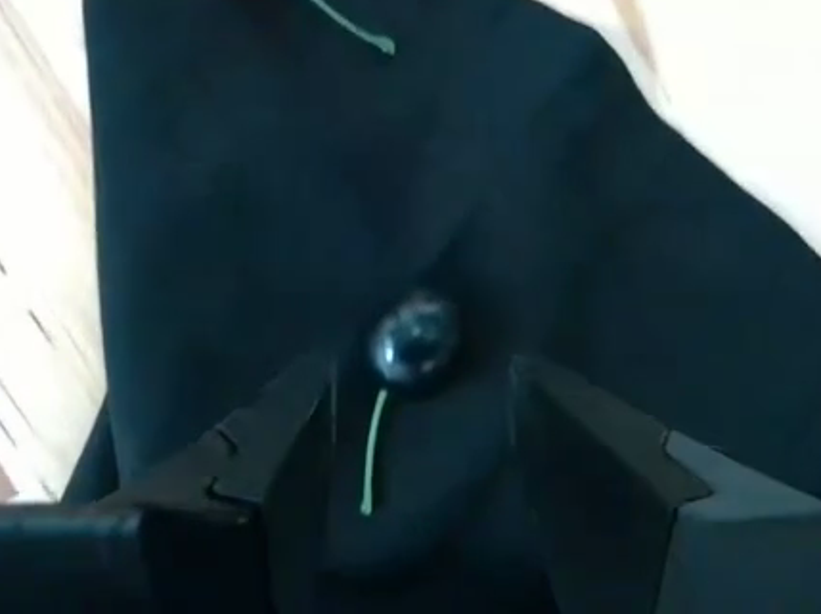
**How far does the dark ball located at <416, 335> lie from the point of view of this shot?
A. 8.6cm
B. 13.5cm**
B.

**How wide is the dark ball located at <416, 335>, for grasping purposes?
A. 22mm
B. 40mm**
A.

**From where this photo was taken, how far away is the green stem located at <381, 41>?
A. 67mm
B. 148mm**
B.

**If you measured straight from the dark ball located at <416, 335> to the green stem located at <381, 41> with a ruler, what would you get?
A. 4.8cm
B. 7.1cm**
B.

